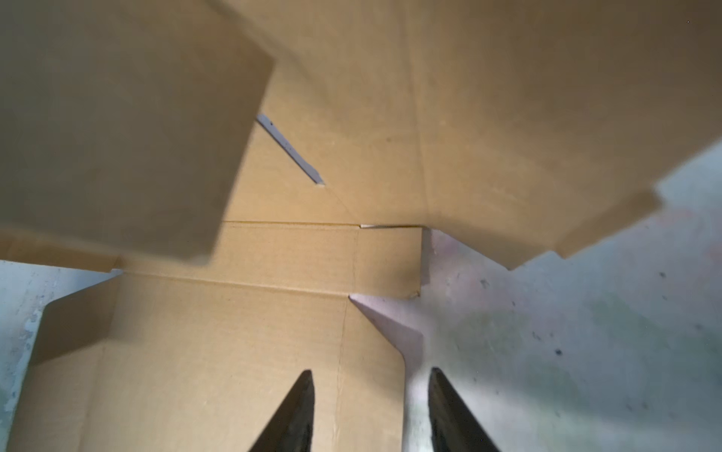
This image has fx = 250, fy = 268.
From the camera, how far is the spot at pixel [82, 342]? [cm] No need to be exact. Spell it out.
twenty centimetres
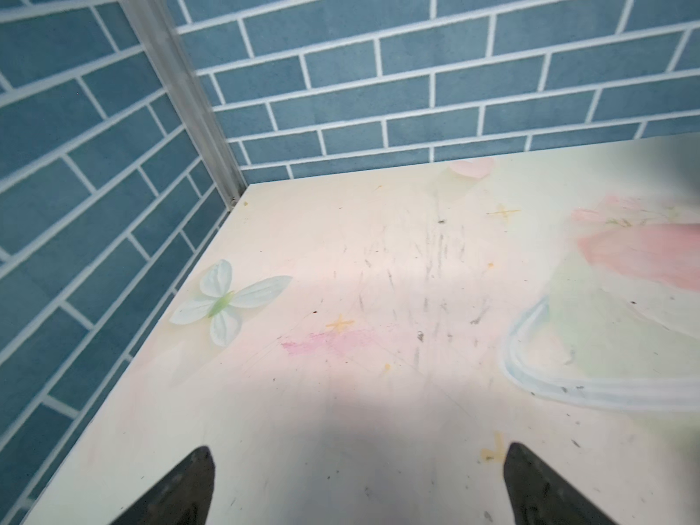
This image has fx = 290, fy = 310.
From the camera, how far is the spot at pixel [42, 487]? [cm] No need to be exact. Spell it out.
twenty-three centimetres
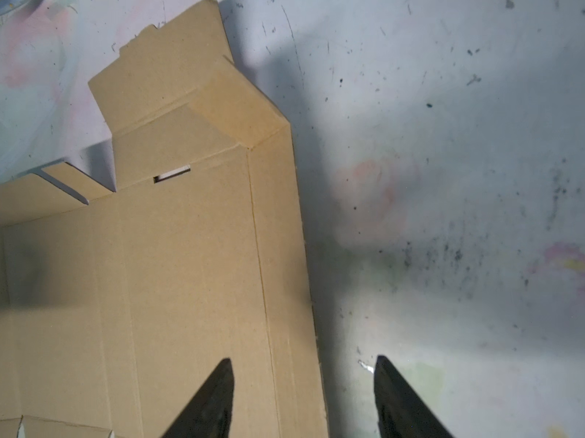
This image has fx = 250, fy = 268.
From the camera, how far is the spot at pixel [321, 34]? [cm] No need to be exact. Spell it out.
fifteen centimetres
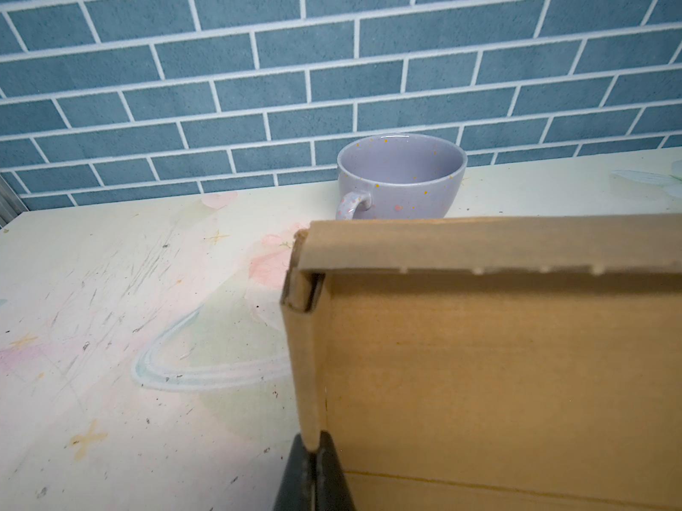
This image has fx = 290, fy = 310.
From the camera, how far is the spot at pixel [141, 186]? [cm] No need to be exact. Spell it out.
forty-five centimetres
